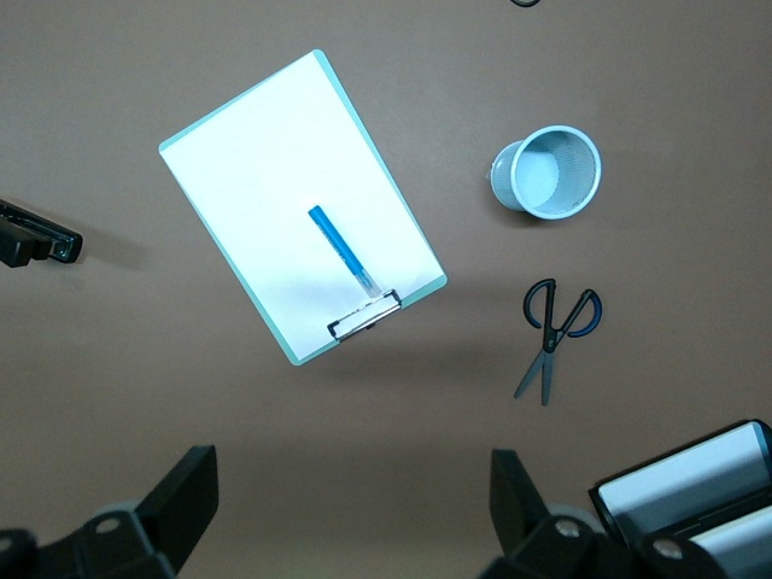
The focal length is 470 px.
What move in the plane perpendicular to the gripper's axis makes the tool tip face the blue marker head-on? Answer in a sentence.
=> Getting the TCP in line with the blue marker takes 44 mm left and 70 mm up.
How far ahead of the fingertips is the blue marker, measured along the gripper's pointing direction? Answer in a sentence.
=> For the fingertips to be even with the blue marker, the arm must advance 398 mm.
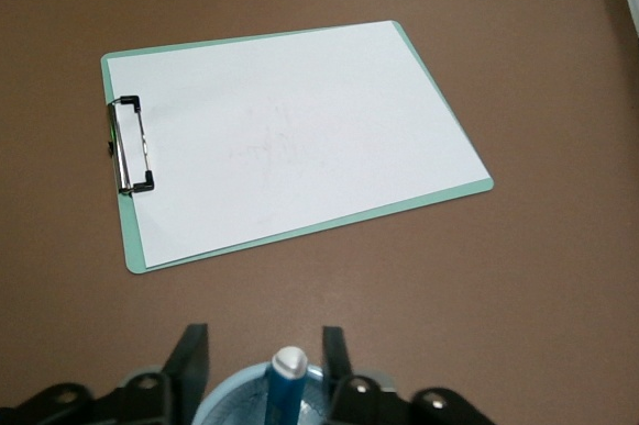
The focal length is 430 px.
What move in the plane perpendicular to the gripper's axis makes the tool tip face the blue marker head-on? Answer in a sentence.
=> Getting the TCP in line with the blue marker takes 7 mm right and 12 mm down.
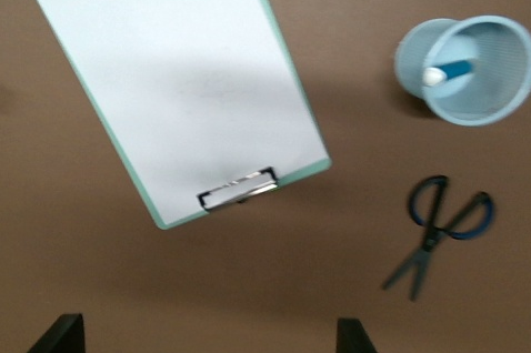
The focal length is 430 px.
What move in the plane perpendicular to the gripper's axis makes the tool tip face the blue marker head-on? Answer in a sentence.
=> Getting the TCP in line with the blue marker takes 167 mm right and 116 mm up.
